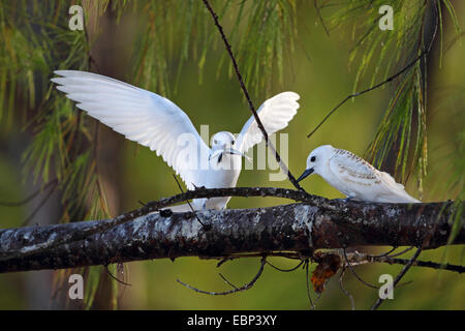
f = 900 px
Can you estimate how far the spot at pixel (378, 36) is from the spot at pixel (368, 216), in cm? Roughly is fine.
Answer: 25cm.
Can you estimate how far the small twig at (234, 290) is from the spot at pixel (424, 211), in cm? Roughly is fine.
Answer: 28cm.
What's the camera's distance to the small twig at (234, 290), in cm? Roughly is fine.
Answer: 123cm.
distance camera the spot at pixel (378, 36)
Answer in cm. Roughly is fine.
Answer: 122cm.
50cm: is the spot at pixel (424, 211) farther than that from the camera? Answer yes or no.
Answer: Yes.
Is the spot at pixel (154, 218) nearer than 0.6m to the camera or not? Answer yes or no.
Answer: No.
